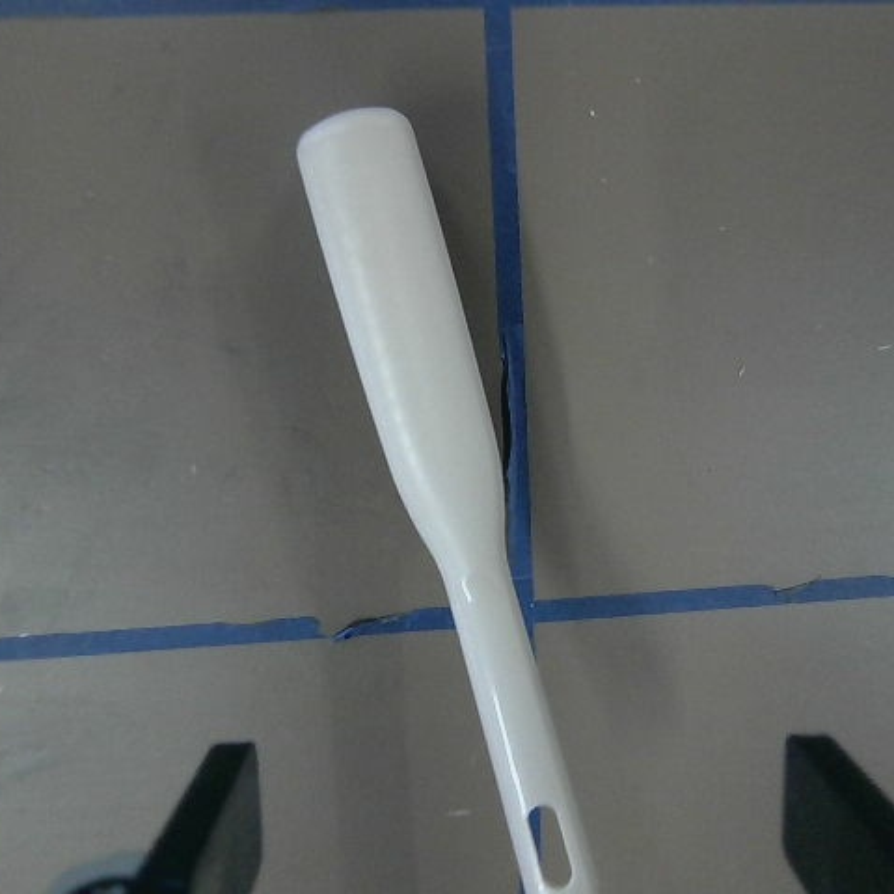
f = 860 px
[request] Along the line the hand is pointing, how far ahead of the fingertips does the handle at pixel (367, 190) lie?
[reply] 12.9 centimetres along the approach axis.
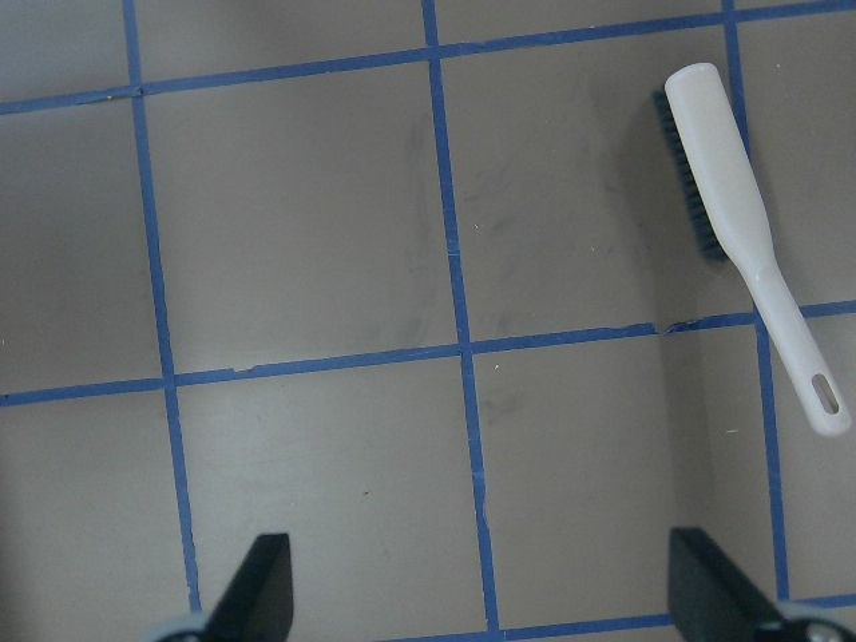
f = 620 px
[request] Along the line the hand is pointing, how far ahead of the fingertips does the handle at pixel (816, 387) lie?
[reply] 25.6 centimetres along the approach axis.
